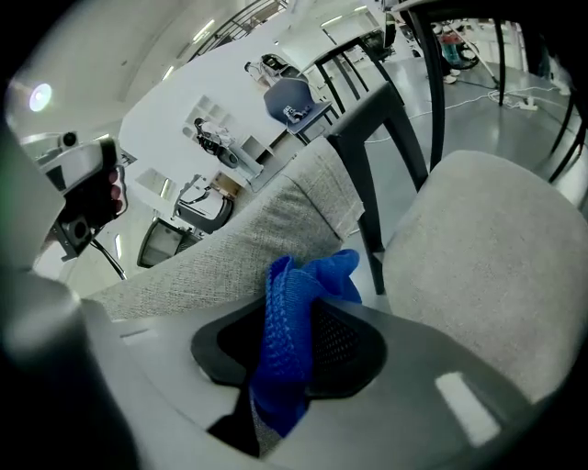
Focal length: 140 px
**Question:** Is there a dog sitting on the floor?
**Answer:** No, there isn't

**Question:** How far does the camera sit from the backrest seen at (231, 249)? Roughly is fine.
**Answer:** About 9 centimeters from the camera.

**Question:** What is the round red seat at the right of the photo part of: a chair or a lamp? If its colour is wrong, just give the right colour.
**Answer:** Grey

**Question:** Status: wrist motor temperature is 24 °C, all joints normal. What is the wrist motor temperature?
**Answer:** The wrist motor temperature is 24 °C.

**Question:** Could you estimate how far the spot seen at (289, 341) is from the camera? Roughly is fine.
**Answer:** Looks like 7 centimeters.

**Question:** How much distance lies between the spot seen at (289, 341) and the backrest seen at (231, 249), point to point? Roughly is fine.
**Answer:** ~7 centimeters

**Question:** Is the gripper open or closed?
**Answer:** Closed on something

